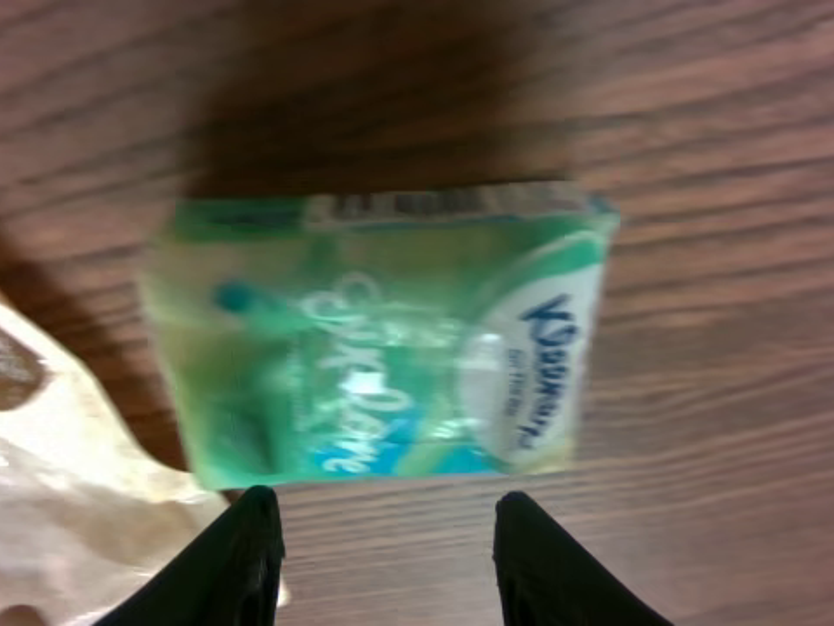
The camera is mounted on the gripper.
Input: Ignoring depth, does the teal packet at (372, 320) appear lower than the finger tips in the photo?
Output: no
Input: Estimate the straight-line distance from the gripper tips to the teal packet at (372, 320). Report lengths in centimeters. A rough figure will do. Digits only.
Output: 3
